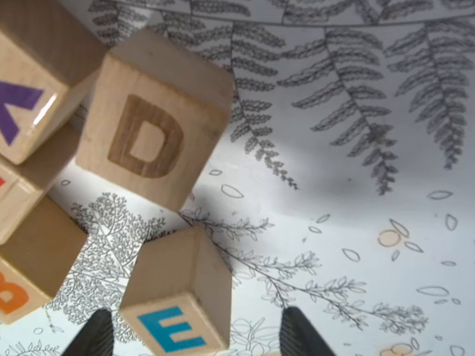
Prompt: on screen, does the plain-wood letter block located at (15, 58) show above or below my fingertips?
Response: Above

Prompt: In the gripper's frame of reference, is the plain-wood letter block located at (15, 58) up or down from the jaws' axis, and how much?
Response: Up by 3 in

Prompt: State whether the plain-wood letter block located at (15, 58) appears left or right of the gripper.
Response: Left

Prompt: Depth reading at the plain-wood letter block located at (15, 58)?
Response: Roughly 3 in

